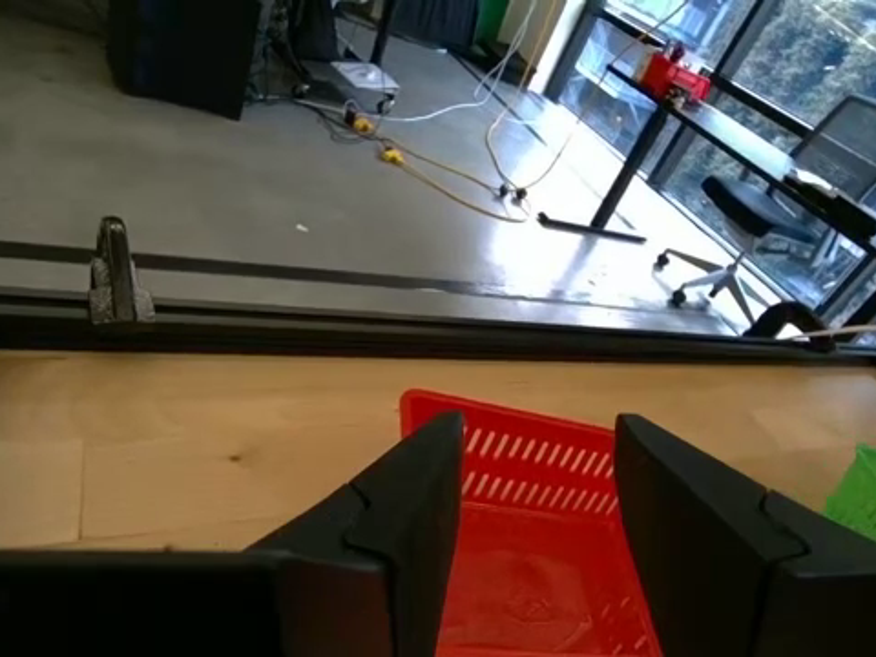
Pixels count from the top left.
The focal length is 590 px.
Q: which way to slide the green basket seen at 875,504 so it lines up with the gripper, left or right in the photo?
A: left
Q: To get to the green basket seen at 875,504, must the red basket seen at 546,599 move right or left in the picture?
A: right
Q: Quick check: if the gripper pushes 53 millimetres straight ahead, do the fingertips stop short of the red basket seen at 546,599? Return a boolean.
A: True
